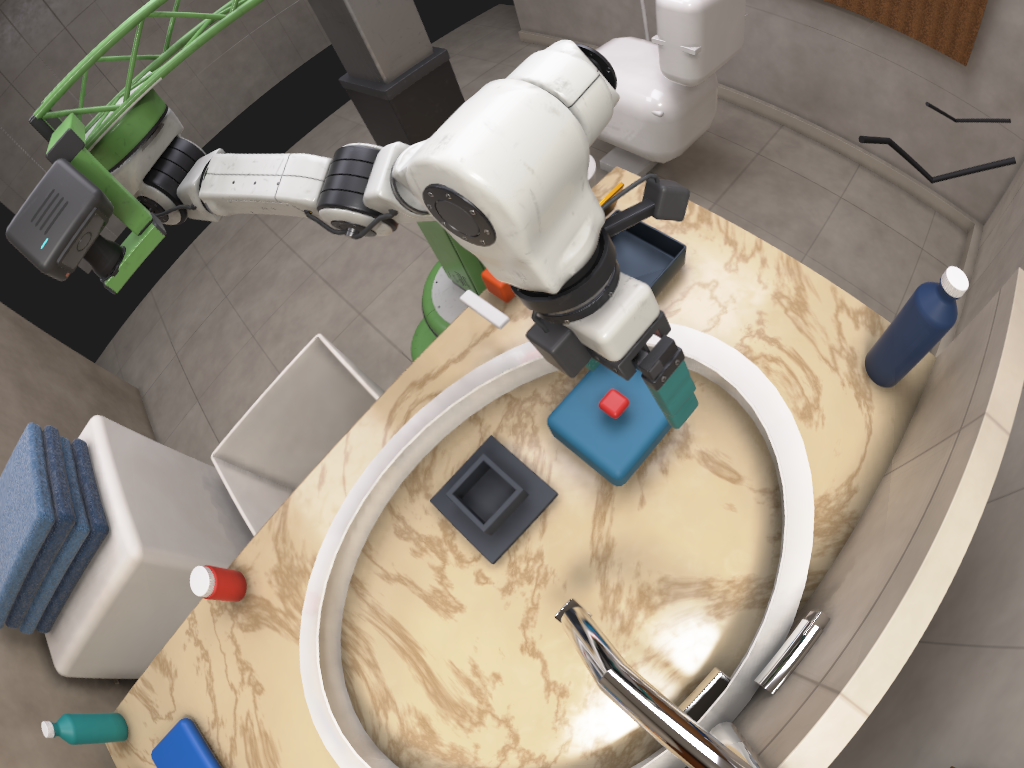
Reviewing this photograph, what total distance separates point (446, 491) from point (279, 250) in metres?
2.293

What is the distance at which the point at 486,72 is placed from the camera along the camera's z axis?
8.908 feet

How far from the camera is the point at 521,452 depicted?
682mm

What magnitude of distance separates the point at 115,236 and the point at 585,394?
474.6cm

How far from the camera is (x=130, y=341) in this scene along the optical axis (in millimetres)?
2526

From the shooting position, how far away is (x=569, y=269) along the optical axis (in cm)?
26.5

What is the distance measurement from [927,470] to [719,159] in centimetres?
202.3

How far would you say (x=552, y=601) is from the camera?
587mm

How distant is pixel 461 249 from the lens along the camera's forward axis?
3.476 ft

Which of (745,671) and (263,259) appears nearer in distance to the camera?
(745,671)

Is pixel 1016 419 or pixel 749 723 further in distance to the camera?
pixel 1016 419

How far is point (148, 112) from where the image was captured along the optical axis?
0.452 meters

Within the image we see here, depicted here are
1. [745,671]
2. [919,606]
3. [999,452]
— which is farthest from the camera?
[745,671]

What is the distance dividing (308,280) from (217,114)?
9.110 ft

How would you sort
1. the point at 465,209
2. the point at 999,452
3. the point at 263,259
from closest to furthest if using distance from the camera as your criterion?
1. the point at 465,209
2. the point at 999,452
3. the point at 263,259

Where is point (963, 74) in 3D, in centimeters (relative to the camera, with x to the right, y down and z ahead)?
(177.8, -121.9, 103.8)

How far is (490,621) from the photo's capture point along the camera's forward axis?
593 millimetres

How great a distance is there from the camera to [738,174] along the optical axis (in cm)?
191.8

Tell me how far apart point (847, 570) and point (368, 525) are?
64.5 cm

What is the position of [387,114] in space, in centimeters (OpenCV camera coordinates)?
(-21.9, -47.5, 75.1)

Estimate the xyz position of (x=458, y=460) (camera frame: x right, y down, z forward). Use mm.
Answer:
(-78, 111, 699)

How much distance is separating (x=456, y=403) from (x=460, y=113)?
0.439m

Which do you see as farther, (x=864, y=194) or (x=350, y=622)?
(x=864, y=194)
